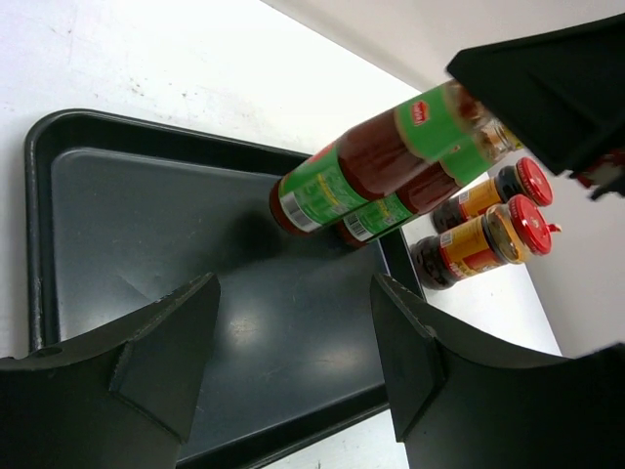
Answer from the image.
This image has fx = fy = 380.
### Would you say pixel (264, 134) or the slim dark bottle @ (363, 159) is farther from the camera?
pixel (264, 134)

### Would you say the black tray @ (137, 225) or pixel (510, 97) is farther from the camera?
black tray @ (137, 225)

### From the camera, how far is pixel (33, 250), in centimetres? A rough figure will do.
20

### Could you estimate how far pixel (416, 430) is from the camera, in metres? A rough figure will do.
0.09

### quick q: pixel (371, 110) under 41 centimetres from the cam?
No

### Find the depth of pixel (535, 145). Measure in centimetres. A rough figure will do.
17

